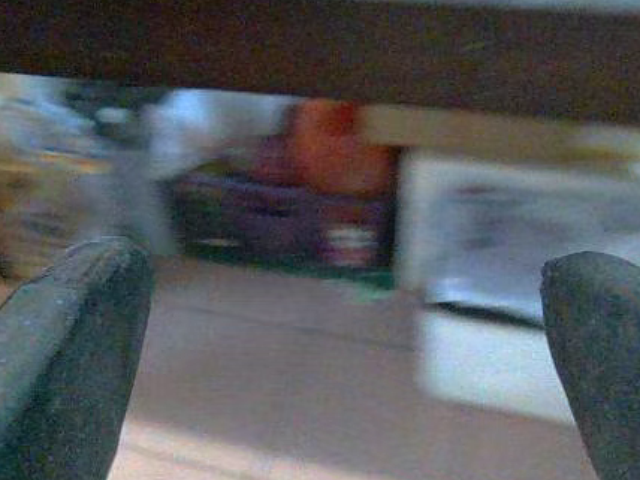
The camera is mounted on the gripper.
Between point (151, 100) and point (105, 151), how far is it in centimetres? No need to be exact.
17 centimetres
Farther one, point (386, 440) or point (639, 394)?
point (386, 440)
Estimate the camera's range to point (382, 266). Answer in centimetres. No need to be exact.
108 centimetres
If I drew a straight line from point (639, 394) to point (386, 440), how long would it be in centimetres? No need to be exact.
84 centimetres
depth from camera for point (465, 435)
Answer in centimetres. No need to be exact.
87 centimetres
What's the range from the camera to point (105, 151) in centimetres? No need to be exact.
91 centimetres
